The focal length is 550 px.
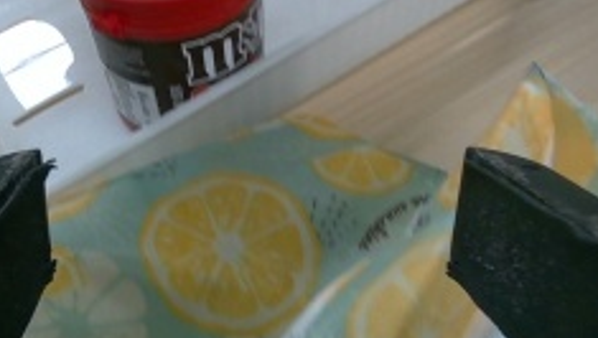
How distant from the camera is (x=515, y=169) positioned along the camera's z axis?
0.310 ft

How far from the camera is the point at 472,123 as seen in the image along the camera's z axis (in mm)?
278

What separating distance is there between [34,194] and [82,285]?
0.068 metres

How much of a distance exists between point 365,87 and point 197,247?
156 mm

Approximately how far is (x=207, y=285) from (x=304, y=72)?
10.2 centimetres

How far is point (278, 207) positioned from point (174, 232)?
0.110 ft

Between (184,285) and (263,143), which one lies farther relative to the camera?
(263,143)

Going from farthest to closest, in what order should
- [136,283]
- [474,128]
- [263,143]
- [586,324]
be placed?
[474,128] → [263,143] → [136,283] → [586,324]

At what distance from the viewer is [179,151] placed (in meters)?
0.189

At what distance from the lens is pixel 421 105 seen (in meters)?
0.283

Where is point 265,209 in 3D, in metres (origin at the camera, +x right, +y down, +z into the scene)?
(-0.011, 0.013, 0.173)

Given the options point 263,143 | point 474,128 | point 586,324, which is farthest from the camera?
point 474,128

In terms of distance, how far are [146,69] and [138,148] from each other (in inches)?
1.23

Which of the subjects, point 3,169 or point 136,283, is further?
point 136,283

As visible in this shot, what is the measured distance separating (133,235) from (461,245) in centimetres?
9.3

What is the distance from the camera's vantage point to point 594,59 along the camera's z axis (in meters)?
0.309

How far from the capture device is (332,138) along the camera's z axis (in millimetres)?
195

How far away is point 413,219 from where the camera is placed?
17.7 cm

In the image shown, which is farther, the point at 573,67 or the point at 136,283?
the point at 573,67

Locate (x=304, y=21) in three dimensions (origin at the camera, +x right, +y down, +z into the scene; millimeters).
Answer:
(2, -72, 272)

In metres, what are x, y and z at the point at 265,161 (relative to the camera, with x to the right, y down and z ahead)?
(-0.012, -0.003, 0.186)

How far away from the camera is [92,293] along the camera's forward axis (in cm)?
14.6

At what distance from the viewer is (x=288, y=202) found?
17.6cm
